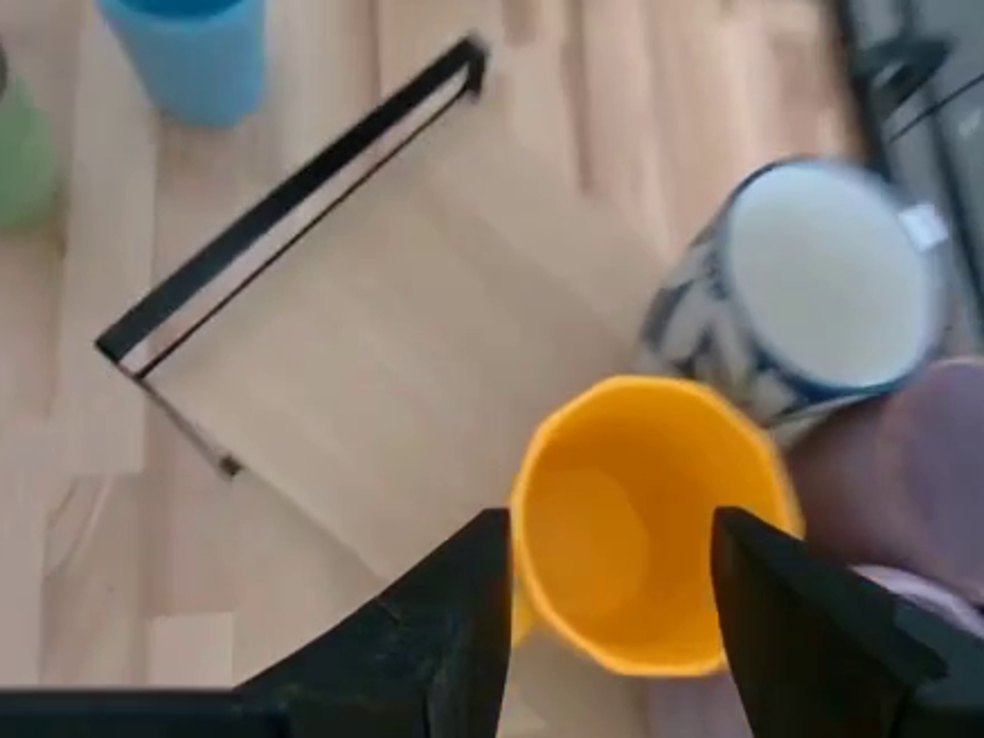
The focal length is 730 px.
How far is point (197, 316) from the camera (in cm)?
28.8
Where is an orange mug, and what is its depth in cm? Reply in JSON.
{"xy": [636, 523], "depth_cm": 30.3}
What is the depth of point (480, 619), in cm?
7.7
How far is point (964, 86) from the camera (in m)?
1.95
